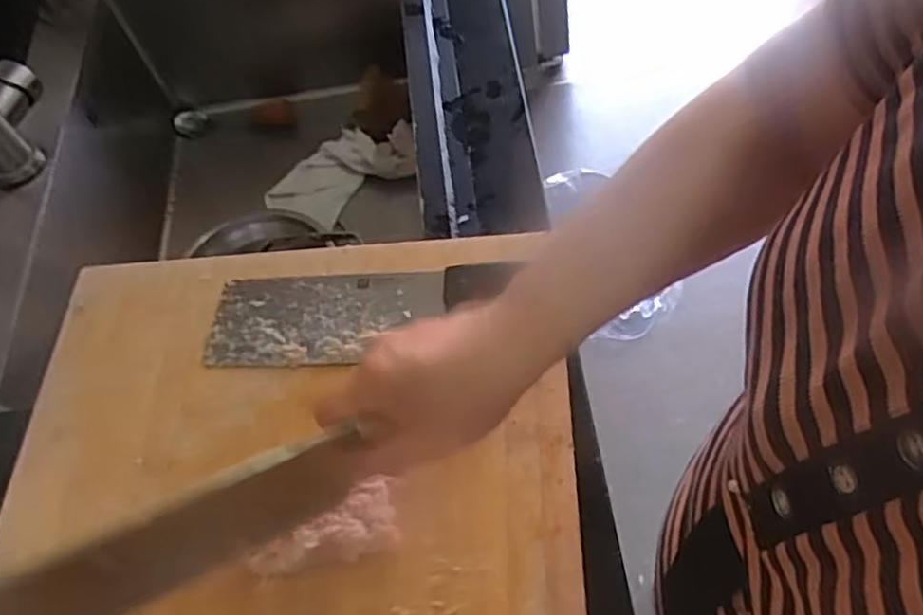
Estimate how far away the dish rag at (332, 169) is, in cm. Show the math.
Endpoints: (269, 209), (408, 122)
Real span ≈ 19.8 cm
Span in the image = √((408 − 269)² + (209 − 122)²) = 164 px
Focal length ≈ 720 px
Depth = focal length × real span ÷ span in the image = 720 × 19.8 ÷ 164 = 86.9 cm
